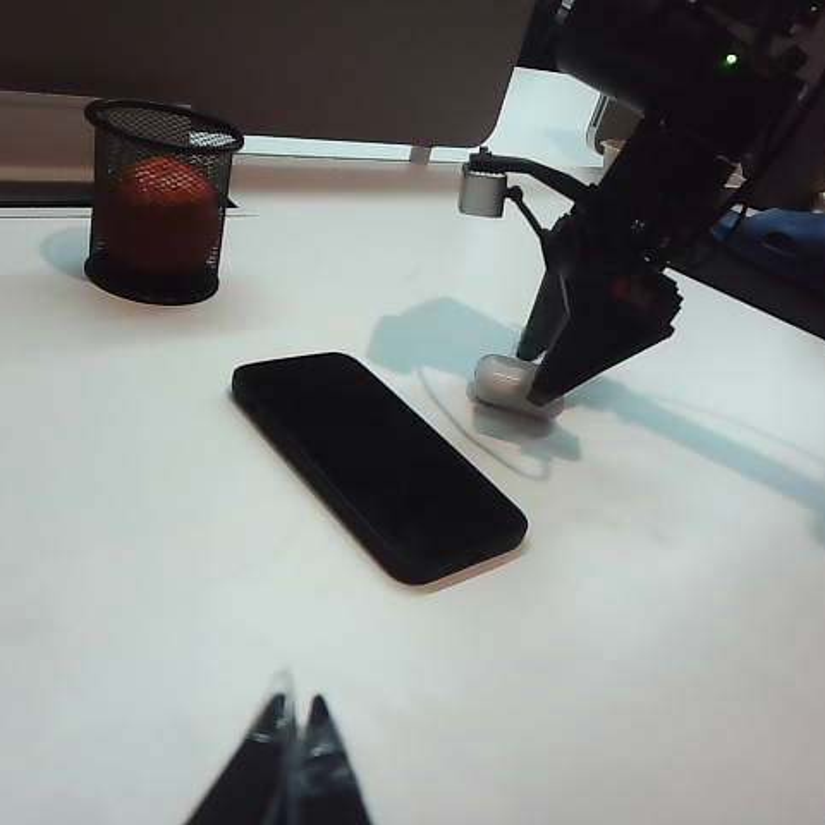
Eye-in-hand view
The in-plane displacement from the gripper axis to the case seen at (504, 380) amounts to 3 in to the right and 5 in down.
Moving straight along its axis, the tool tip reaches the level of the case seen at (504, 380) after 14 in.
